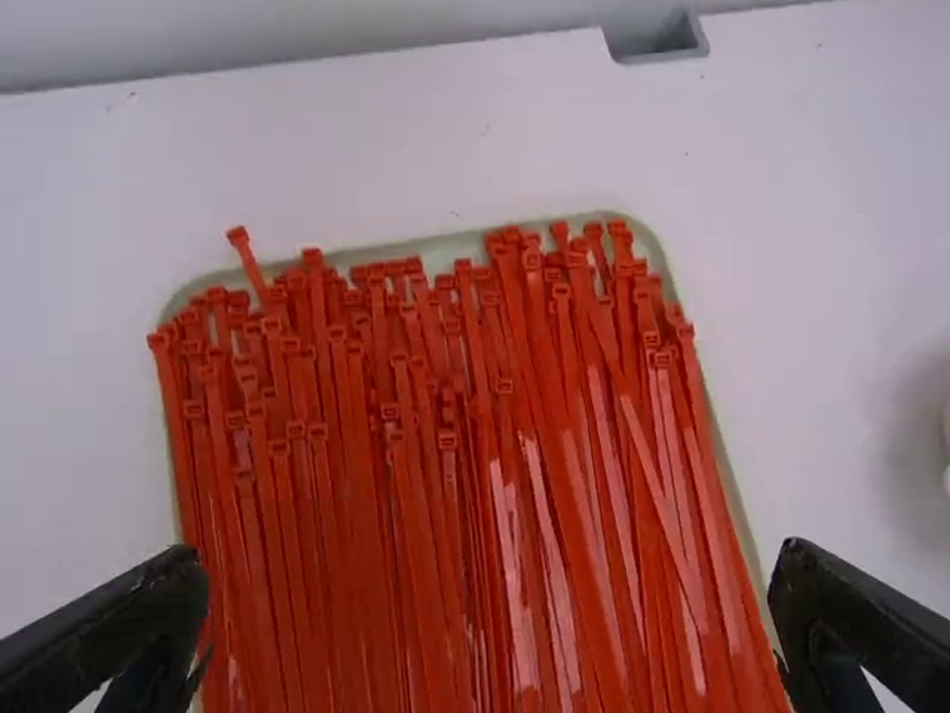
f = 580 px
### Quick one: lateral offset from the jaws to the bracket @ (x=655, y=31)?
111 millimeters right

### From the tips of the fingers, how far forward along the approach axis is the bracket @ (x=655, y=31)?
Roughly 371 millimeters

### To aim straight at the bracket @ (x=655, y=31), how far up or down in the end effector's frame should the gripper travel?
102 millimeters up

